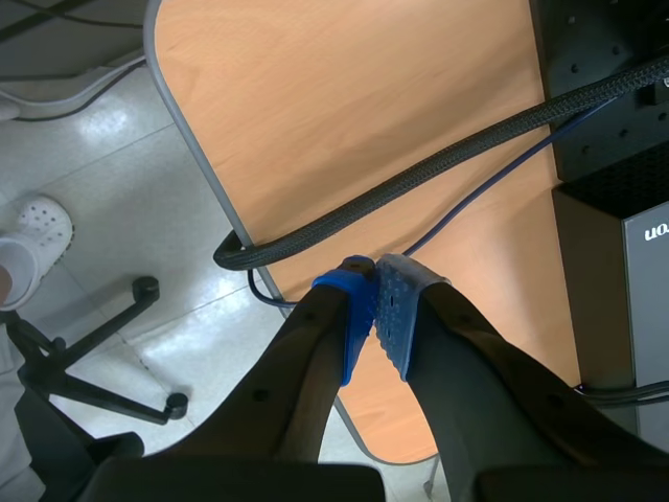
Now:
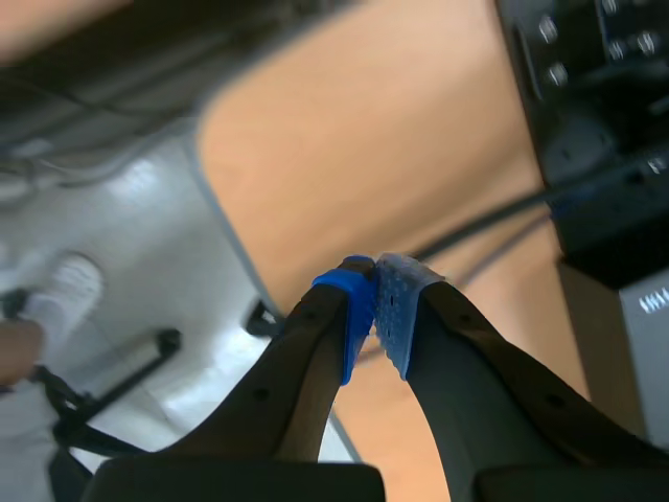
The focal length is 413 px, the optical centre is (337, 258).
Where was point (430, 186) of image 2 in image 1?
[422, 100]
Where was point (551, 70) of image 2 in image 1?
out of view
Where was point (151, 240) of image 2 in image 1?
[123, 182]
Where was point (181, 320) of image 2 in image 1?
[158, 267]
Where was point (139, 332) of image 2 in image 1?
[114, 279]
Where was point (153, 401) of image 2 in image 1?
[130, 349]
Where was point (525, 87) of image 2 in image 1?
out of view
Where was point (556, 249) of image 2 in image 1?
[553, 176]
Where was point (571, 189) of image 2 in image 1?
[579, 103]
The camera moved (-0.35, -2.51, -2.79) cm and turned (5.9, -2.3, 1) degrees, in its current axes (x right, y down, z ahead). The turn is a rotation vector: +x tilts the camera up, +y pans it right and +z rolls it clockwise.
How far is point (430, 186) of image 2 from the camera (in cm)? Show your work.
In image 1: (422, 100)
Lens distortion: small
With the camera's turn undone = (422, 100) rotated by (-5.9, 2.3, -1) degrees = (434, 144)
Shift in y = 144 - 186 = -42 px
Pixels from centre = 144 - 258 = -114 px
Depth = (focal length * move down - pixels from centre * move ahead) / shift = (413 * (-2.51) - (-114) * (-2.79)) / (-42) = (-1036.63 - 318.06) / (-42) = -1354.69 / (-42) = 32.3 cm
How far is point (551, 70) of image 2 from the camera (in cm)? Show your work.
In image 1: out of view, so can't triangulate
Estimated depth ≈ 29.6 cm
